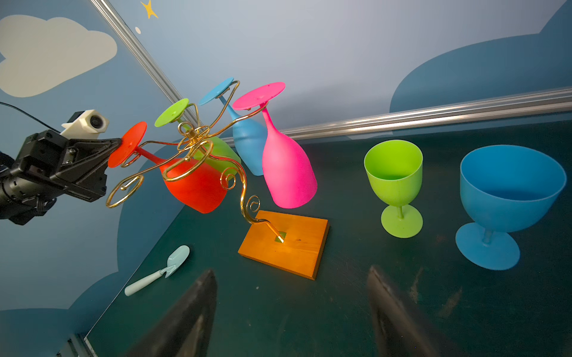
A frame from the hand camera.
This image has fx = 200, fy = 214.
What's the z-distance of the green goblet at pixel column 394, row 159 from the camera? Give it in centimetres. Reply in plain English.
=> The camera sees the green goblet at pixel column 394, row 159 at a depth of 35.4 cm.
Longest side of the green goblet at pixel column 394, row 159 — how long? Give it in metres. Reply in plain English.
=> At its longest, the green goblet at pixel column 394, row 159 measures roughly 0.183 m.
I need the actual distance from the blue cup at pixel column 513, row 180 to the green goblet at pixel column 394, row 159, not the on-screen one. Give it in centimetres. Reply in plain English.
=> The real-world distance between the blue cup at pixel column 513, row 180 and the green goblet at pixel column 394, row 159 is approximately 14.5 cm.
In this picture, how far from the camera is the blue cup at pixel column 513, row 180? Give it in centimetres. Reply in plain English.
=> In camera coordinates, the blue cup at pixel column 513, row 180 has a depth of 26.3 cm.
